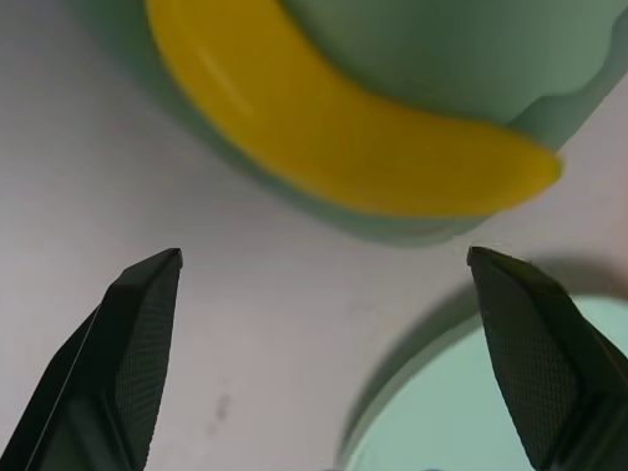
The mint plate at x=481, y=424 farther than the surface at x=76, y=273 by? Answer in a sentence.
The mint plate at x=481, y=424 is farther from the camera than the surface at x=76, y=273 by 0.077 m.
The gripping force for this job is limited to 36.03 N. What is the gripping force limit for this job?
The gripping force limit is 36.03 N.
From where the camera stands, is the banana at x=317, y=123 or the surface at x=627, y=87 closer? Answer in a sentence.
Out of the banana at x=317, y=123 and the surface at x=627, y=87, closest to the camera is the banana at x=317, y=123.
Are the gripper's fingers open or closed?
They are open.
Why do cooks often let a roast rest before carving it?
Resting helps the meat hold on to more of its juices when it is cut.
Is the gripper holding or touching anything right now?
No, there is nothing between its fingers.
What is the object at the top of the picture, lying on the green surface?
It is a yellow banana, possibly a toy one.
